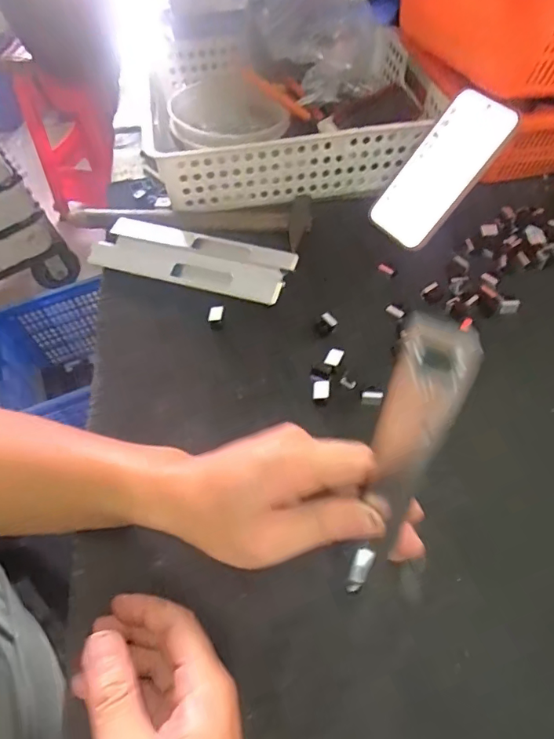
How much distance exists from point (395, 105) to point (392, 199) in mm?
140

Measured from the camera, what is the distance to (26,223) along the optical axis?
1.215 metres

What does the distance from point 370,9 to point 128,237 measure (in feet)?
1.564

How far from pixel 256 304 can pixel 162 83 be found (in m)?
0.402

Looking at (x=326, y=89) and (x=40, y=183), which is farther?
(x=40, y=183)

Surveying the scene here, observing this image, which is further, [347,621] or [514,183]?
[514,183]

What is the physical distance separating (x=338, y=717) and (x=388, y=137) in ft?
1.722

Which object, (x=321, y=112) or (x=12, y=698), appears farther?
(x=321, y=112)

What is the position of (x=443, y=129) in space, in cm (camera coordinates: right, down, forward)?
(17.4, -25.0, 49.2)

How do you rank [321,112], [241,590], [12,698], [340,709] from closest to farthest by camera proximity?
[340,709]
[241,590]
[12,698]
[321,112]

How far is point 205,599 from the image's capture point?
1.077ft

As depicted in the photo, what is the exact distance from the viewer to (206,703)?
0.238 meters

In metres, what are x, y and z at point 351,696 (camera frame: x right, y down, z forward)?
(0.046, 0.201, 0.291)

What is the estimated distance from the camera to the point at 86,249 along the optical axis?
1.562m

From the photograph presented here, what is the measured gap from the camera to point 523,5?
386 millimetres

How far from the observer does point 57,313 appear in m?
1.188

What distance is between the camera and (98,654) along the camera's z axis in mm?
241

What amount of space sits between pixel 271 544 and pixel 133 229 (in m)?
0.385

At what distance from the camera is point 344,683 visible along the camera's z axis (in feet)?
0.968

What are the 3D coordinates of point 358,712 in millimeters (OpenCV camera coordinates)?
(49, 208, 286)

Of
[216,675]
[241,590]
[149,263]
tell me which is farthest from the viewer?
[149,263]

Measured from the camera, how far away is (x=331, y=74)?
1.825ft

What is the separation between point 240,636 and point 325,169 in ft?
1.534
